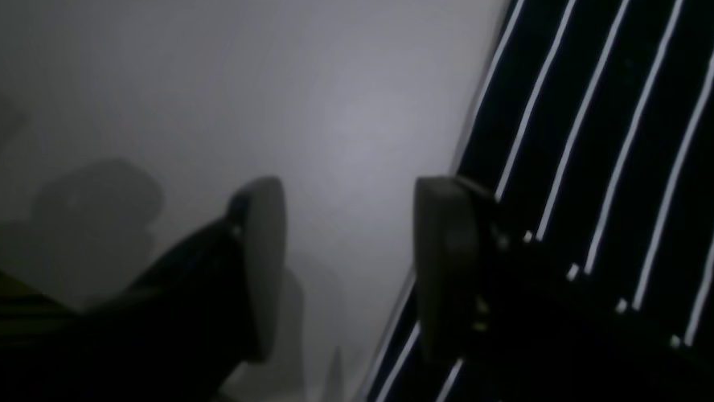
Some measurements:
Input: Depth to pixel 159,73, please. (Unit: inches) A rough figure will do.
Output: about 10 in
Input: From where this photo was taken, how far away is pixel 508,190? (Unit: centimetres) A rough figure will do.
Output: about 23 cm
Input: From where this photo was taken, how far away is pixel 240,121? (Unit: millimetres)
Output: about 239 mm
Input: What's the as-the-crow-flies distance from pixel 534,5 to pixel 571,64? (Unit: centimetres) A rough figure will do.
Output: about 4 cm
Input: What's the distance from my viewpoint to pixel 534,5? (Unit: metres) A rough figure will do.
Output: about 0.25 m
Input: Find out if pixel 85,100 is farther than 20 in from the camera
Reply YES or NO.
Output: NO
